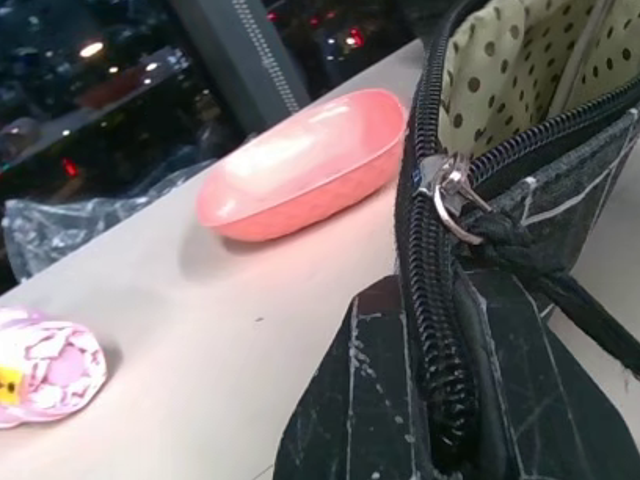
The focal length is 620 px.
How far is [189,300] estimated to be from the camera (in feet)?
1.250

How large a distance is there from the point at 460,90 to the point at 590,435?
9.5 cm

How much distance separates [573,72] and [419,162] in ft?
0.305

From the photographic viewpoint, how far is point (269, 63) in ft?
2.645

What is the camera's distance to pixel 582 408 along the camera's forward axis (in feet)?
0.196

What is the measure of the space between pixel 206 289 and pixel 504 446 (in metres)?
0.338

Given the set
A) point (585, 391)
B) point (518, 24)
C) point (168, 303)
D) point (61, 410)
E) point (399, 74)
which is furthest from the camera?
point (399, 74)

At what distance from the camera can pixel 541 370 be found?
0.207ft

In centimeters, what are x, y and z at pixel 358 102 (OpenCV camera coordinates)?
(2.9, -10.2, 46.4)

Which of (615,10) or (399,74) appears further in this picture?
(399,74)

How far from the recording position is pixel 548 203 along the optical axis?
11.3 cm

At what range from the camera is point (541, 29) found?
0.522 feet

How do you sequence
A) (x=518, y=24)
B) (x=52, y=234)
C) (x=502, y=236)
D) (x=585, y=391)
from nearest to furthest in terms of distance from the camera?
(x=585, y=391), (x=502, y=236), (x=518, y=24), (x=52, y=234)

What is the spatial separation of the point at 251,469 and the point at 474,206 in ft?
0.560

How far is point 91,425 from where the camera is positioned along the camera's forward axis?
30.9 centimetres

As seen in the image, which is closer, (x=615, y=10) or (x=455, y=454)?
(x=455, y=454)

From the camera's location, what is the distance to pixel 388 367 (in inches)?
2.60

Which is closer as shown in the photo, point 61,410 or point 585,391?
point 585,391

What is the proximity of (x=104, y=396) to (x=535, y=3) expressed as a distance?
10.97 inches

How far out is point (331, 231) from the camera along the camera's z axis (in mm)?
371

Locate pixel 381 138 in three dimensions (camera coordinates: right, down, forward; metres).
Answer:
(0.043, -0.070, 0.430)

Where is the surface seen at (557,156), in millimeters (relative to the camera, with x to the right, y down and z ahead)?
(44, -16, 111)
